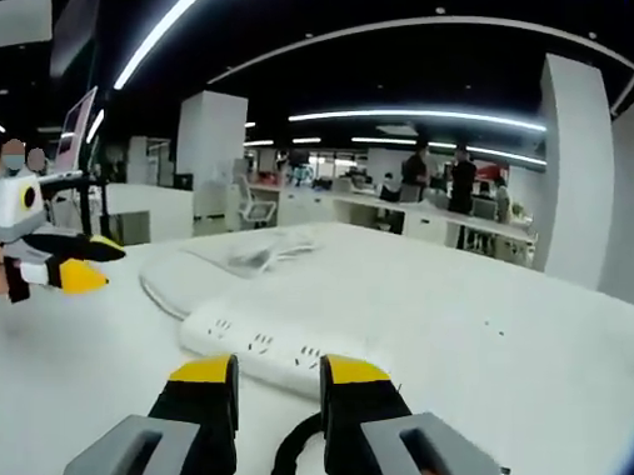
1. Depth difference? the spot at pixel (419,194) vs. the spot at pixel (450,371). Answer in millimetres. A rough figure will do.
2832 millimetres.
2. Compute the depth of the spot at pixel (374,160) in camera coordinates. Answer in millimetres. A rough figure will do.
4828 millimetres.
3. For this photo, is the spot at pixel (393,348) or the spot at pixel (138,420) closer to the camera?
The spot at pixel (138,420).
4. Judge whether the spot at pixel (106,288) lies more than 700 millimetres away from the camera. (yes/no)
No.
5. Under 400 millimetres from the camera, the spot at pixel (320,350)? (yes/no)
Yes.
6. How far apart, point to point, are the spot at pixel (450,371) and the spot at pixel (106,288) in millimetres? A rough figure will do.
494 millimetres.
